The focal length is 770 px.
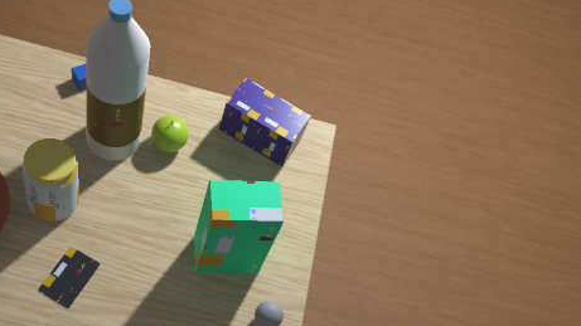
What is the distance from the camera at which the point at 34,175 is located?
3.449 ft

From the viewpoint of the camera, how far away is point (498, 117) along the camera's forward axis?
2307 mm

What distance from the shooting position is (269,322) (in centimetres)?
111.3

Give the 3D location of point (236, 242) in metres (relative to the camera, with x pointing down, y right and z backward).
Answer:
(0.112, -0.076, -1.084)

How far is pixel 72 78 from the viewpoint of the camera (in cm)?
129.2

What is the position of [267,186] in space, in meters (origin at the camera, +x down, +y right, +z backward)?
(0.033, -0.031, -1.065)

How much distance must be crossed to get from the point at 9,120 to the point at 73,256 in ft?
0.87

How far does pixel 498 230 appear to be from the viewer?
6.885 feet

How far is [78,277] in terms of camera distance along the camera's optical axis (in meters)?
1.11

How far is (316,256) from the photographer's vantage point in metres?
1.93

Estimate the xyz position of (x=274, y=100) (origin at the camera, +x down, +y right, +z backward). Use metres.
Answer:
(-0.102, -0.027, -1.273)

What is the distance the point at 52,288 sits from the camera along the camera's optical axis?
1.10 metres

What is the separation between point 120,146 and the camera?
3.943 feet
